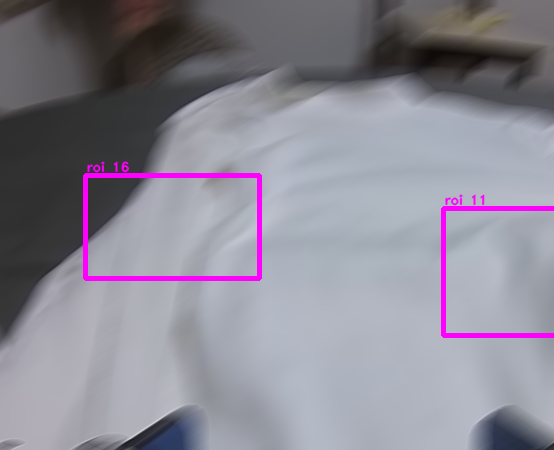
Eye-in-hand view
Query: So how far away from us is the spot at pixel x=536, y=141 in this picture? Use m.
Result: Depth: 0.408 metres.
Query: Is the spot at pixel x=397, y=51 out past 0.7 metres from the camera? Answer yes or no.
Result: Yes.
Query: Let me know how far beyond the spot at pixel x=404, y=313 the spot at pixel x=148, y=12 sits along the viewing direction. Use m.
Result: The spot at pixel x=148, y=12 sits 0.981 metres further back.
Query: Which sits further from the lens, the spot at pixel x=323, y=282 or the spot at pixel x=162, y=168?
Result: The spot at pixel x=162, y=168 lies farther out.
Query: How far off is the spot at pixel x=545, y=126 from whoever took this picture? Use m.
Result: It's roughly 0.421 metres from the lens.
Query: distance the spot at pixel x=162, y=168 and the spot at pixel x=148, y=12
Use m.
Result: Just about 1.099 metres.
